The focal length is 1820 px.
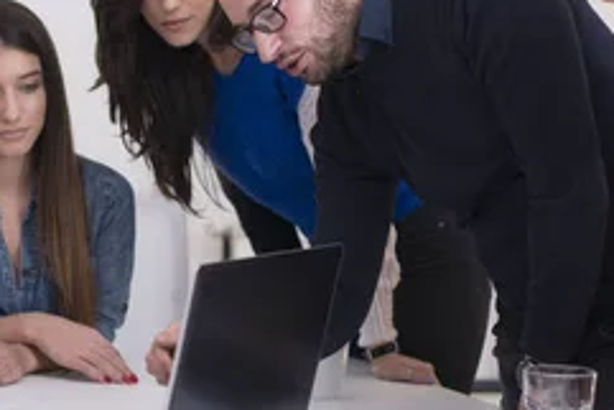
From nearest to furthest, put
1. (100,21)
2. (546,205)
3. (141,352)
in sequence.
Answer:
(546,205), (100,21), (141,352)

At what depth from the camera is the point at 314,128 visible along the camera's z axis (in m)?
2.69

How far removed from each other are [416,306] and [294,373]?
3.57 feet

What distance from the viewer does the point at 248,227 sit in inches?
125

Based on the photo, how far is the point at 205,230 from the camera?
14.7 ft

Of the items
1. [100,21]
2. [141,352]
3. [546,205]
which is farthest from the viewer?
[141,352]

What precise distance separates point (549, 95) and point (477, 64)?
0.38 ft

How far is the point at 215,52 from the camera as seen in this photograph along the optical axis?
2911mm

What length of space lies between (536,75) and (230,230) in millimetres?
2225

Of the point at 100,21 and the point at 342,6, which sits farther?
the point at 100,21

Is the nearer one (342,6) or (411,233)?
(342,6)

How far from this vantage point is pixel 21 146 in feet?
9.69

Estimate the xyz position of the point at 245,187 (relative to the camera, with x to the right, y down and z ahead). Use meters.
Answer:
(-0.10, -0.03, 3.08)

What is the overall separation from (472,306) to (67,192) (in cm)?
77

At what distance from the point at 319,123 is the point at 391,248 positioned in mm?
667

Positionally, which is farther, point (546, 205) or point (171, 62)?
point (171, 62)

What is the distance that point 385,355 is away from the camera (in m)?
2.97

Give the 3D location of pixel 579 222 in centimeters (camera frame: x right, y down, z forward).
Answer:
(34, 2, 231)

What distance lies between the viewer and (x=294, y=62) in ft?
8.09

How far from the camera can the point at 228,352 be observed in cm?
198

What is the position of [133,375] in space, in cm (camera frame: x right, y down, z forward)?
(-26, 26, 272)

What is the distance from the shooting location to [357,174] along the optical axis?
264cm

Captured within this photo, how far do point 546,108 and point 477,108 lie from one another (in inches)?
5.3
